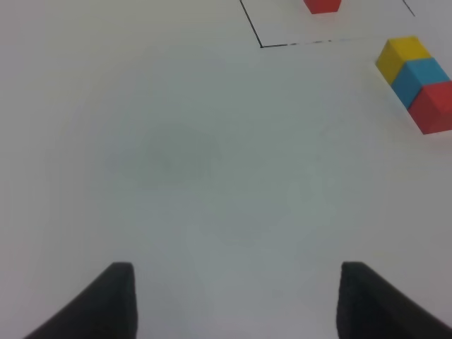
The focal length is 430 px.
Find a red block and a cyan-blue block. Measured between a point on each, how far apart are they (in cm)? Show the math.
Red block: pixel (431, 109), depth ≈ 44.8 cm
Cyan-blue block: pixel (418, 73), depth ≈ 46.6 cm
Difference in the image plane ≈ 4.1 cm
Depth difference = 46.6 - 44.8 = 1.8 cm
Total distance = √(difference in the image plane² + depth difference²) = √(4.1² + 1.8²) = 4.5 cm
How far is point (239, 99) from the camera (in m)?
0.47
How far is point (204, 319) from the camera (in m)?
0.33
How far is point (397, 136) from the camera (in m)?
0.46
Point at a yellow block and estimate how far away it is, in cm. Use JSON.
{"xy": [400, 49], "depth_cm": 48.4}
